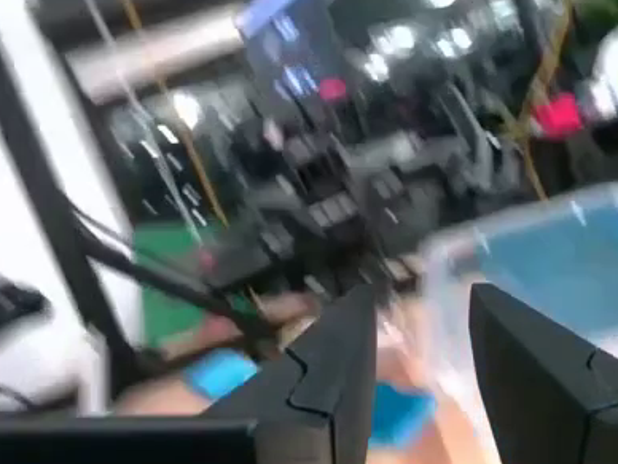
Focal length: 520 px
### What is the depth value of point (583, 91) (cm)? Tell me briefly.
Estimated at 214.3 centimeters.

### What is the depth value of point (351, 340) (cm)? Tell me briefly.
Estimated at 7.8 centimeters.

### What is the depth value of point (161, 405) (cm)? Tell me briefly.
Estimated at 71.7 centimeters.

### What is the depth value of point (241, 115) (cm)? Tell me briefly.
Estimated at 341.7 centimeters.

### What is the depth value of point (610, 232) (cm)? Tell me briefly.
Estimated at 41.0 centimeters.

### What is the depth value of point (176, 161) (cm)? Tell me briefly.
Estimated at 343.9 centimeters.

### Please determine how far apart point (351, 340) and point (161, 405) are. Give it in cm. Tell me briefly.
The distance is about 70.2 centimeters.

